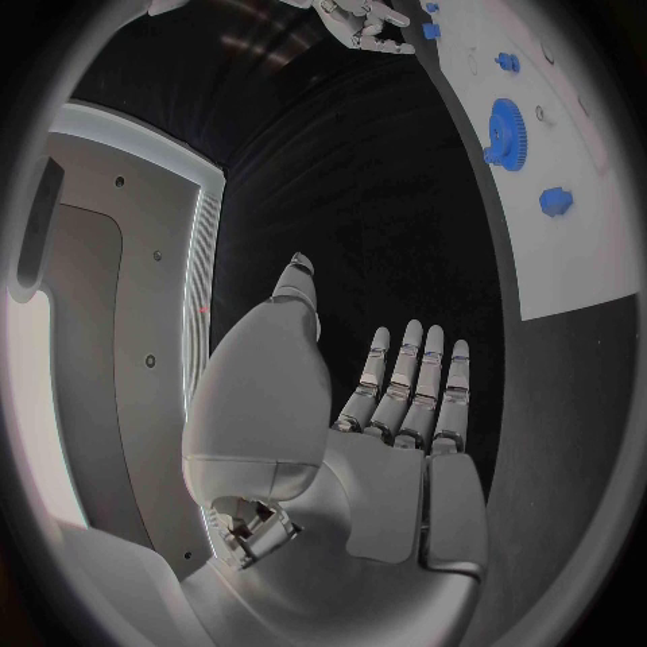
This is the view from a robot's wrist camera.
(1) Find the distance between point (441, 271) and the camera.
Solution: 0.478 m.
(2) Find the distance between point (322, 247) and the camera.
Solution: 0.728 m.
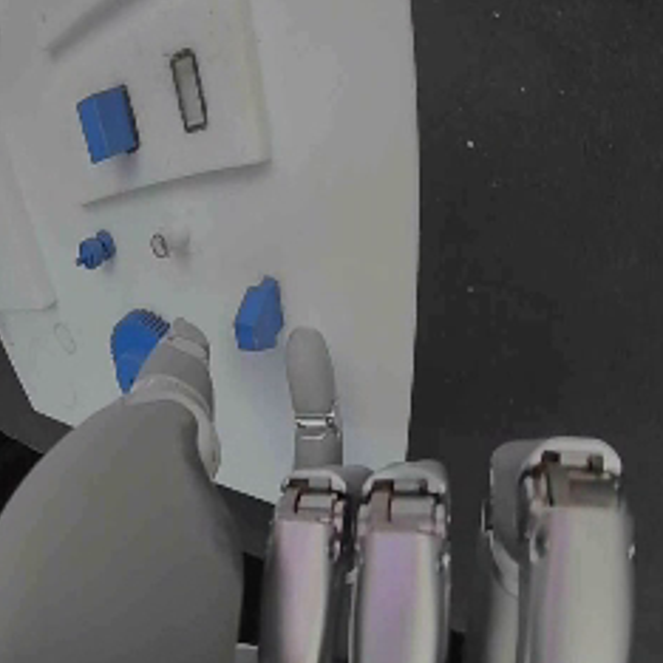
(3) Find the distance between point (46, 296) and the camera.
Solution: 0.224 m.
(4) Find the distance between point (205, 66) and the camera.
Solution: 0.124 m.
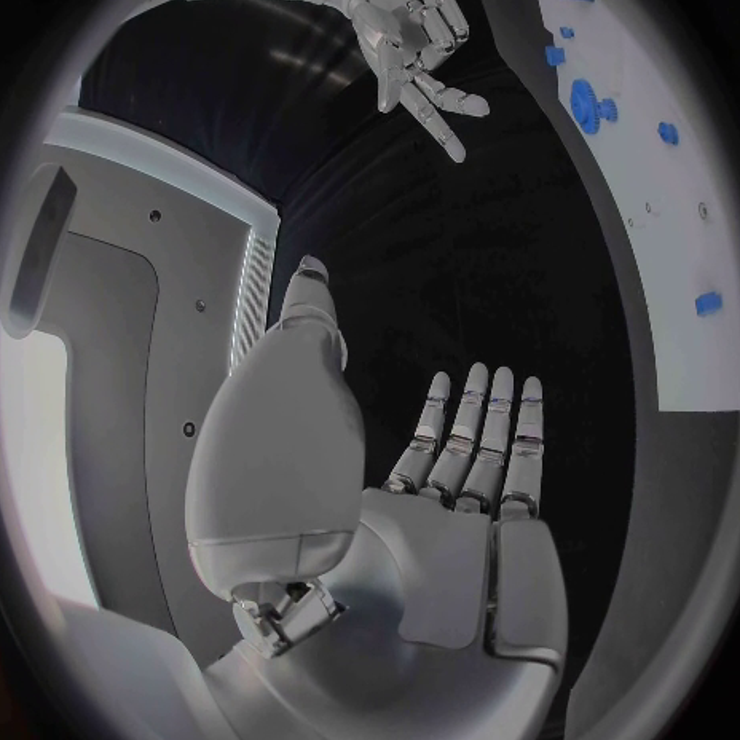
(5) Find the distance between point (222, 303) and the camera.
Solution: 1.232 m.
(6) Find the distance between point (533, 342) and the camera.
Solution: 0.457 m.
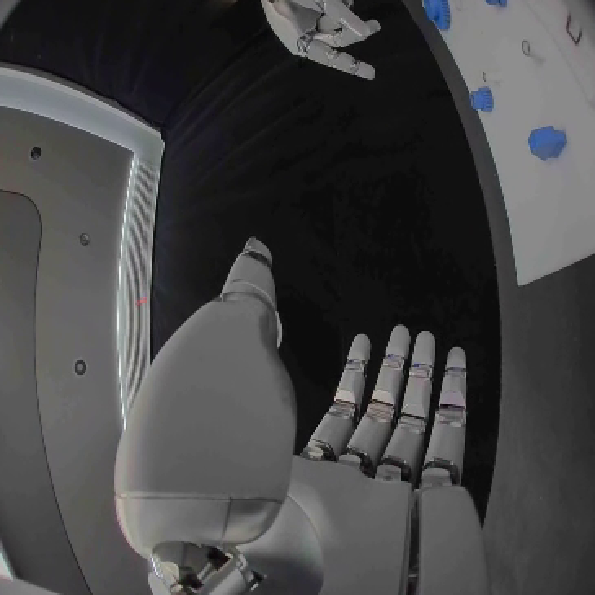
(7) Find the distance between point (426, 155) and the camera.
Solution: 0.525 m.
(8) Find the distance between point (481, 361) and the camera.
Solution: 0.408 m.
